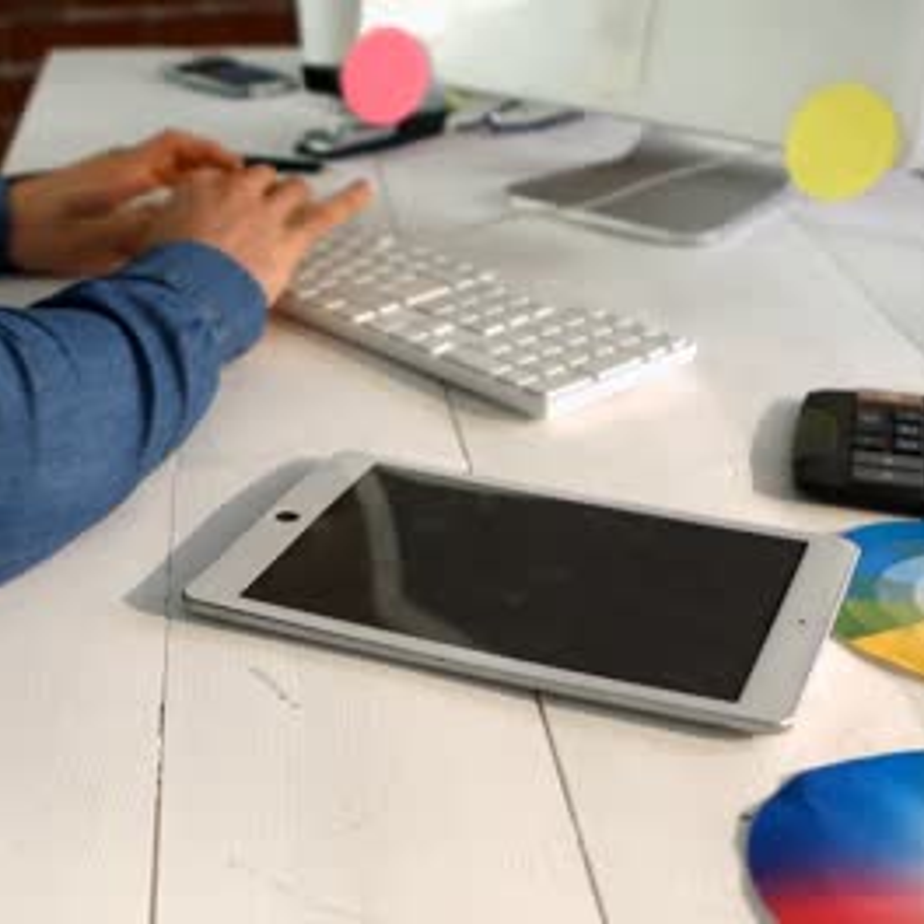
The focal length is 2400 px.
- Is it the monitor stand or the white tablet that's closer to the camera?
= white tablet
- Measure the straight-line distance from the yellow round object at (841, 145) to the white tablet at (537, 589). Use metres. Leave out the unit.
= 0.44
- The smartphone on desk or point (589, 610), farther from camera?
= smartphone on desk
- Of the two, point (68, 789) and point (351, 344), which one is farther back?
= point (351, 344)
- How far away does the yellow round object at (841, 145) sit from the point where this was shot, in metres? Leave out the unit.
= 1.33
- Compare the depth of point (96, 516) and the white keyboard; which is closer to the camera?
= point (96, 516)
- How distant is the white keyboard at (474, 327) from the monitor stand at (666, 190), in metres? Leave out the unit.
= 0.30
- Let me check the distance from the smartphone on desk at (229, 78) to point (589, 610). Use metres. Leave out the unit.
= 0.93
